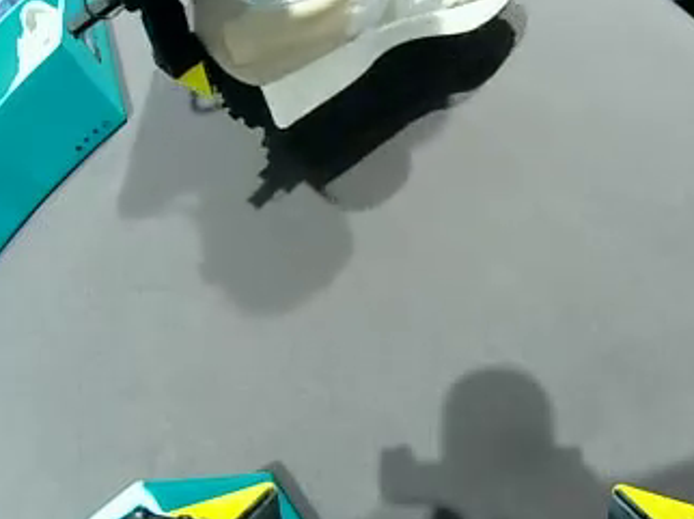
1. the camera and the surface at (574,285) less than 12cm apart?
No
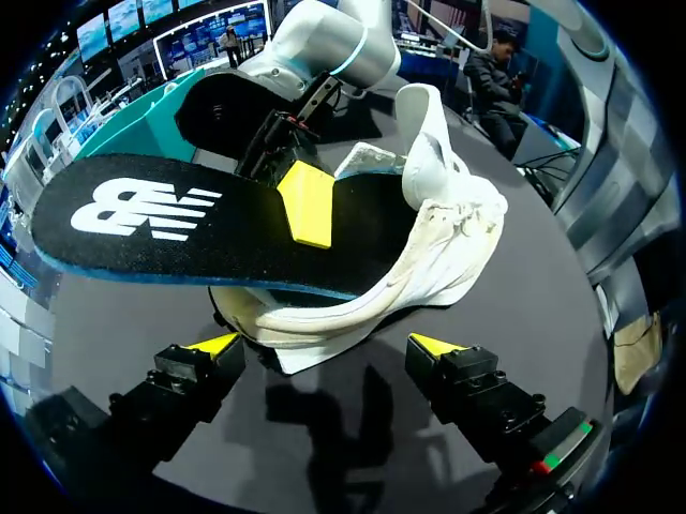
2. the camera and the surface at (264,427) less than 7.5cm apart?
No
